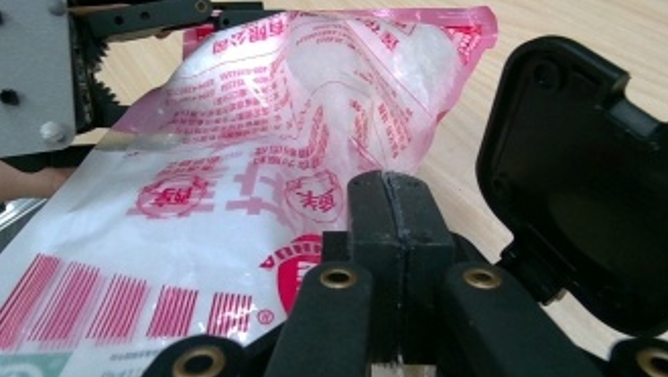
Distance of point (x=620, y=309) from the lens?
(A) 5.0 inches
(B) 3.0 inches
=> (A) 5.0 inches
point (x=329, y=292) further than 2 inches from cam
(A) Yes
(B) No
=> (A) Yes
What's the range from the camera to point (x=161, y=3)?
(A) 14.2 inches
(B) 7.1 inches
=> (B) 7.1 inches
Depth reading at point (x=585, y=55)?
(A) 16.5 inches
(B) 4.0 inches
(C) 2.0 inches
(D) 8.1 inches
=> (B) 4.0 inches
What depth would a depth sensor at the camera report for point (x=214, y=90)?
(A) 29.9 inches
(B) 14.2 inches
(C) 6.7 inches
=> (C) 6.7 inches
